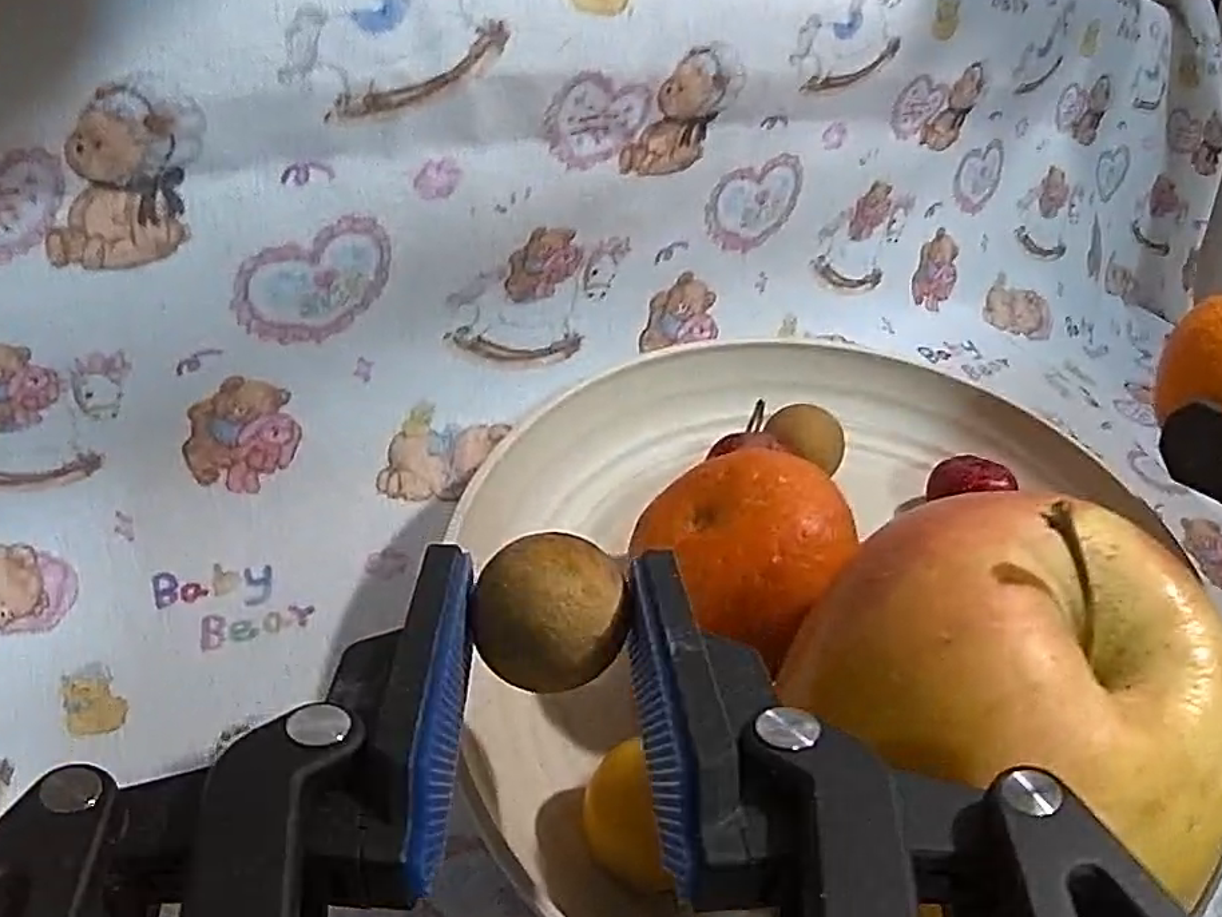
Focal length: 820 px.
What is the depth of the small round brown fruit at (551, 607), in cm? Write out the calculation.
Actual span ≈ 2.3 cm
Edge pixels: (535, 692), (567, 533)
Span in pixels = √((567 - 535)² + (692 - 533)²) = 162 px
Depth = focal length × actual span / span in pixels = 820 × 2.3 / 162 = 11.6 cm
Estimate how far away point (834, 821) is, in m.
0.06
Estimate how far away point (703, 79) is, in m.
0.19
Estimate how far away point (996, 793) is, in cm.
6.3
